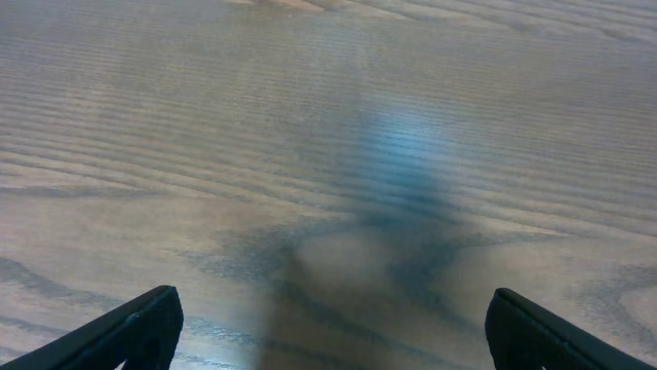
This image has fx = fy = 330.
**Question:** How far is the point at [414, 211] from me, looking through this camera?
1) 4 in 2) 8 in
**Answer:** 2)

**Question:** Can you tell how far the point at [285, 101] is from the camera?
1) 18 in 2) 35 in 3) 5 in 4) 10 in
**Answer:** 4)

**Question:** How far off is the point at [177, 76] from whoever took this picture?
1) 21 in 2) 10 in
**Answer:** 2)

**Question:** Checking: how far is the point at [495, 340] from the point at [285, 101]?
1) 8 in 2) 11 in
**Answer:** 1)

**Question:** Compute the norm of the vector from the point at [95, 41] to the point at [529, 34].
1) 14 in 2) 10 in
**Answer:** 1)

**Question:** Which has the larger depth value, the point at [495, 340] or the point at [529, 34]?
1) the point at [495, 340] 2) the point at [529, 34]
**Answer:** 2)

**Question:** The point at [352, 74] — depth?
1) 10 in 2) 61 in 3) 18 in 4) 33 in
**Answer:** 1)

